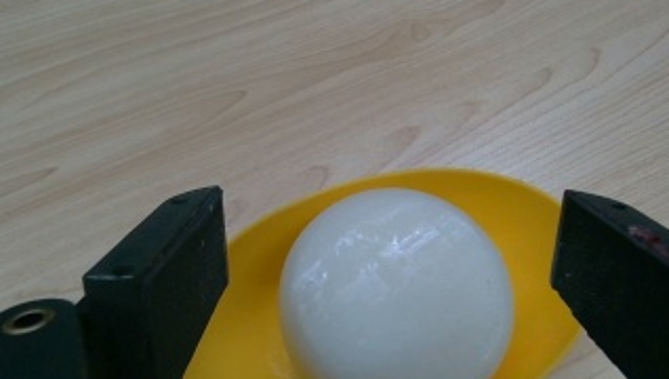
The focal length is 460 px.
Input: What depth would a depth sensor at the camera report for the point at column 337, row 152? Answer in centimetres.
Output: about 21.8 centimeters
Input: please estimate depth for the shallow yellow dish at column 489, row 211
Answer in centimetres.
Output: about 15.0 centimeters
Input: What is the depth value of the white ball at column 396, row 302? Answer in centimetres.
Output: about 11.7 centimeters
Input: How far does the camera sit from the point at column 436, row 321? Answer in centimetres.
Output: about 11.4 centimeters
Input: Out of the point at column 508, row 173 and the point at column 28, row 15, which one is the farther away?
Output: the point at column 28, row 15
Input: Say which is nearer to the lens: the point at column 480, row 291 or the point at column 327, row 207.
Output: the point at column 480, row 291
